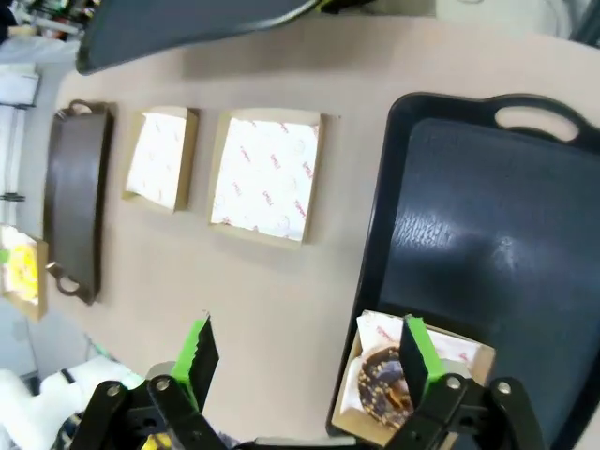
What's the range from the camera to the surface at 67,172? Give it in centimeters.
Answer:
~61.8 cm
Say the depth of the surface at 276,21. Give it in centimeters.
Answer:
~20.9 cm
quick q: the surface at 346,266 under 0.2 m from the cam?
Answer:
No
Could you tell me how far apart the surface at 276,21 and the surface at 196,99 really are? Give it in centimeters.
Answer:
~26.6 cm
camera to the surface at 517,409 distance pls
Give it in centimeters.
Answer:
~7.3 cm
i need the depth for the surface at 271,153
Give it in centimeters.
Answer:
~38.6 cm
